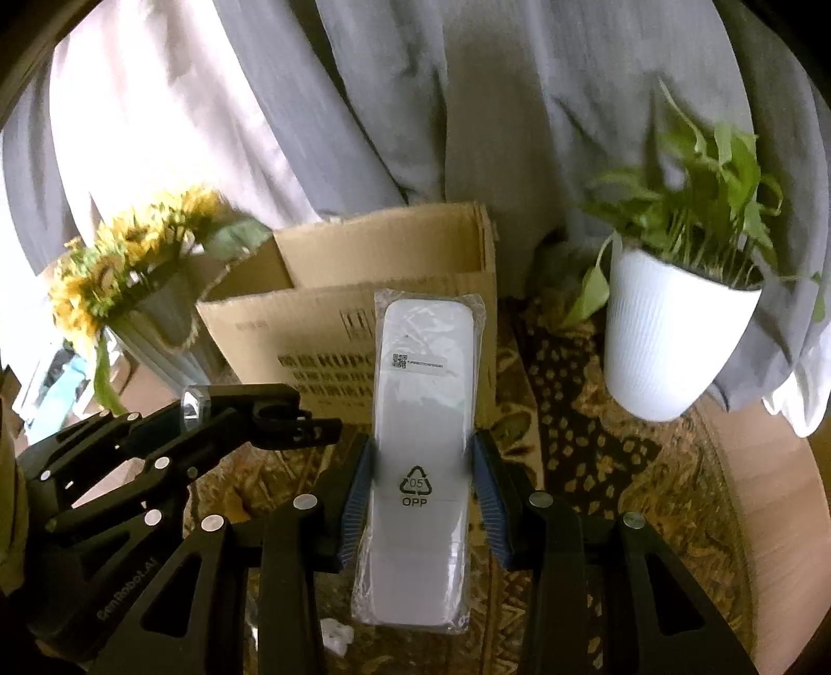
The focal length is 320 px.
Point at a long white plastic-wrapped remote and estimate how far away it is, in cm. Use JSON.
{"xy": [425, 385], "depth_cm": 11.3}
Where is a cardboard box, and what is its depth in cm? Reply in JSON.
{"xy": [290, 315], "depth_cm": 20.1}
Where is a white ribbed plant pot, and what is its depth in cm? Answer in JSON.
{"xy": [673, 324], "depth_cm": 16.5}
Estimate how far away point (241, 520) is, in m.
0.213
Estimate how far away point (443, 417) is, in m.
0.109
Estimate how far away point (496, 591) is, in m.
0.163
